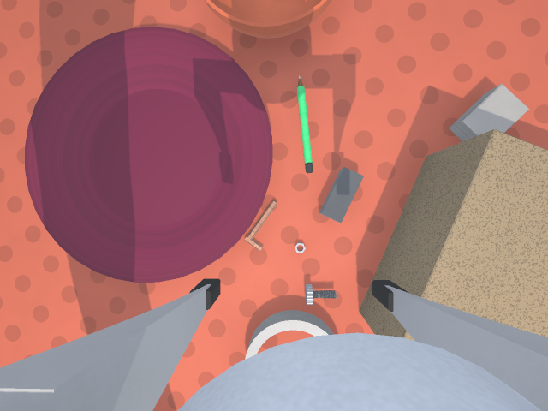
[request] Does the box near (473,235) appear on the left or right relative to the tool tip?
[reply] Right.
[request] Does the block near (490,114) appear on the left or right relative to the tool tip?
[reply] Right.
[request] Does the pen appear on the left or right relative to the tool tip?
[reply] Right.
